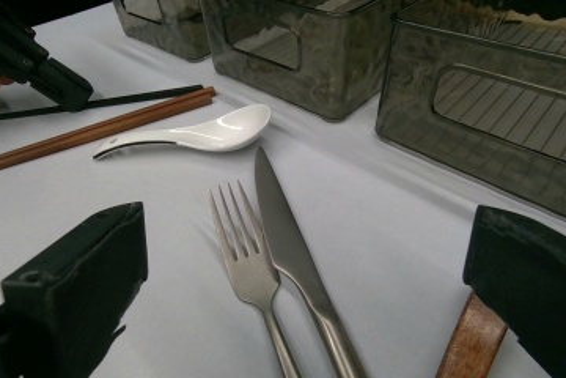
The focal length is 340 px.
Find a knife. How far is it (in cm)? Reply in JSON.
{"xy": [290, 252], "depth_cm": 17.2}
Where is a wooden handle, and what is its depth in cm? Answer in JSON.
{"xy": [480, 331], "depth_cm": 13.0}
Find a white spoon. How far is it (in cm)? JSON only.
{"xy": [227, 133], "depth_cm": 23.3}
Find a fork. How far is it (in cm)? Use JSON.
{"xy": [252, 273], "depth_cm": 16.8}
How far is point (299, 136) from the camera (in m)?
0.24
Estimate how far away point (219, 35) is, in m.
0.29
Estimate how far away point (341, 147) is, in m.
0.23
